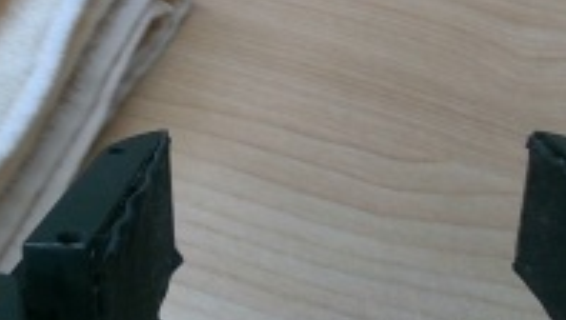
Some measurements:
Depth comparison of pixel (215, 75) and pixel (178, 307): the farther is pixel (215, 75).
Pixel (450, 118) sits 18 cm from the camera.
As the crow flies, pixel (450, 118) to pixel (215, 75) is 7 cm.
The z-distance from the camera to pixel (415, 110) is 18 cm.
From the viewpoint of this photo, pixel (441, 32) is 20 cm away.
